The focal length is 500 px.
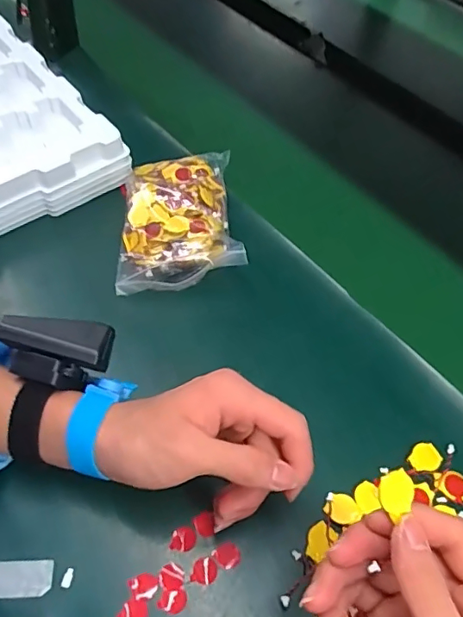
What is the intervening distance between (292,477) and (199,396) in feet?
0.224

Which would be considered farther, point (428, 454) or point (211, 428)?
point (428, 454)

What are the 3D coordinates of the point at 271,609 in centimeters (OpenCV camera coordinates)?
(2.4, 18.7, 31.2)

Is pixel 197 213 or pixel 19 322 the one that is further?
pixel 197 213

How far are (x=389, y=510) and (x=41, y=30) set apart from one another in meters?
0.633

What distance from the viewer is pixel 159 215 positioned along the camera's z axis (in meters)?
0.455

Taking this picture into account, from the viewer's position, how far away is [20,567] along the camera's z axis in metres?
0.313

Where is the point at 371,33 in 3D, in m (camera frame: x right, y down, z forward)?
(0.284, -0.565, 1.040)

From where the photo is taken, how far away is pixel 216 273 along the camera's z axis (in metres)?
0.432

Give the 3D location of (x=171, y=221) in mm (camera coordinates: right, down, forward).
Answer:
(-55, -78, 448)

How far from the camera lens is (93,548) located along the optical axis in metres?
0.325

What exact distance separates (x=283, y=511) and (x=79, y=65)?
1.863 feet

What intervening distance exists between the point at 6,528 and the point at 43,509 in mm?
25

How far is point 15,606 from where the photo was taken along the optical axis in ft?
0.991

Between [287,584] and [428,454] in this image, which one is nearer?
[287,584]

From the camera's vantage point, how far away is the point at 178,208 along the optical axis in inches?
17.80

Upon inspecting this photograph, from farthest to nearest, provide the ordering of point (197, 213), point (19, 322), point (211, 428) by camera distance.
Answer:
point (197, 213)
point (19, 322)
point (211, 428)

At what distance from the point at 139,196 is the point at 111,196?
67 millimetres

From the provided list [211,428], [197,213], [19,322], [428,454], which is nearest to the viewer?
[211,428]

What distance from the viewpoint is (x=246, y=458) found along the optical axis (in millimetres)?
268

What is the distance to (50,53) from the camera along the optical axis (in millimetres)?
622

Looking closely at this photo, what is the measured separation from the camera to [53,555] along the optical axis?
1.048 feet

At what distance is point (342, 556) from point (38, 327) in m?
0.220
